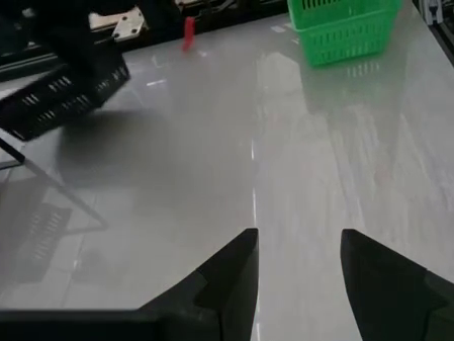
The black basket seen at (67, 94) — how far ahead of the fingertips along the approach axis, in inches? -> 10.7 inches
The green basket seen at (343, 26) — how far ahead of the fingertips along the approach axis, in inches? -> 11.0 inches
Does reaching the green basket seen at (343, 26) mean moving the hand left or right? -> right
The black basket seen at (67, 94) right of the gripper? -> no
